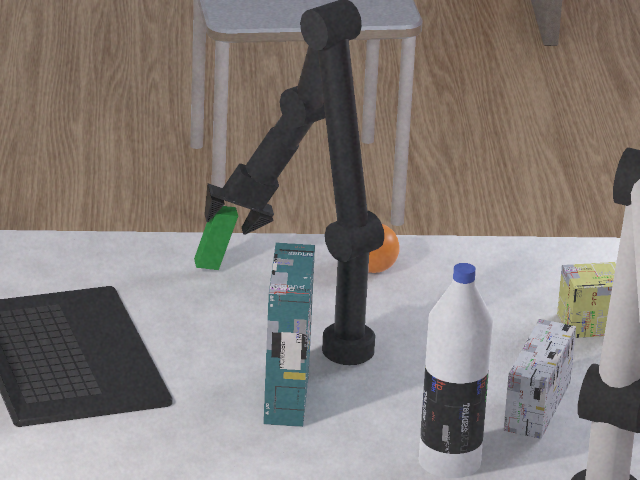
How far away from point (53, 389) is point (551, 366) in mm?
716

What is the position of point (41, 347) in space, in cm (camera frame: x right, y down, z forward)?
(-41.1, 15.9, 419.5)

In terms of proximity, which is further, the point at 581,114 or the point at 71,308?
the point at 581,114

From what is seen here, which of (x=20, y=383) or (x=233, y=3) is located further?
(x=233, y=3)

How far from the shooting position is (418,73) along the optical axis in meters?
6.60

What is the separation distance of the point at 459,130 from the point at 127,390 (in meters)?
2.37

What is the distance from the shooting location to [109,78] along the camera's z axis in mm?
6502

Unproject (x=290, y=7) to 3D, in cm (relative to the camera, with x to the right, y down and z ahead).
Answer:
(-6.0, -47.2, 576.9)

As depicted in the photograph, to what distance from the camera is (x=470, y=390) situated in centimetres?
389.3

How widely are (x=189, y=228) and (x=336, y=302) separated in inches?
67.98

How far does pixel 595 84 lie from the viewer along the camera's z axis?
6585mm

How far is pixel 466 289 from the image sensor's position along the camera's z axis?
3.85 meters

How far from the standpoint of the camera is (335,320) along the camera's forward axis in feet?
13.80

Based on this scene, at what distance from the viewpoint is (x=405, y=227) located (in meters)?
5.93

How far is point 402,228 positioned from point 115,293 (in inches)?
65.43

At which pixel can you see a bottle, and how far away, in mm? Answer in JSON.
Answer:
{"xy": [456, 379], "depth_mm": 3880}

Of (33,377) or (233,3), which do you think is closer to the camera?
(33,377)

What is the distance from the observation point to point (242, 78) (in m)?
6.53
